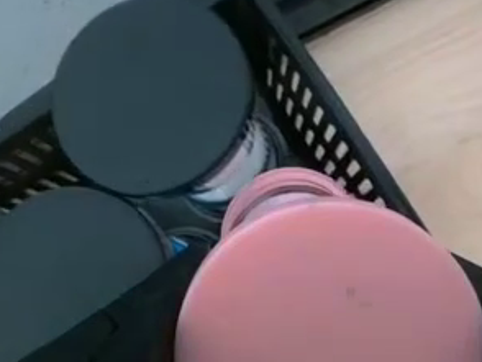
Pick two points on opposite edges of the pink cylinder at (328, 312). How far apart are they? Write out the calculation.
Actual size ≈ 4.3 cm
Opposite edges: (179, 312), (481, 312)
Apparent size = 481 − 179 = 302 px
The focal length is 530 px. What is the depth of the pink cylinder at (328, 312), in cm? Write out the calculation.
Distance from the camera = focal length × actual size / apparent size = 530 × 4.3 / 302 = 7.5 cm
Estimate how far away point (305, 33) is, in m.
0.212
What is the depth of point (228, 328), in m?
0.072
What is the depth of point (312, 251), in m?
0.072
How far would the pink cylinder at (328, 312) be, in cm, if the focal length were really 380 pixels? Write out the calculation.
Distance from the camera = focal length × actual size / apparent size = 380 × 4.3 / 302 = 5.4 cm
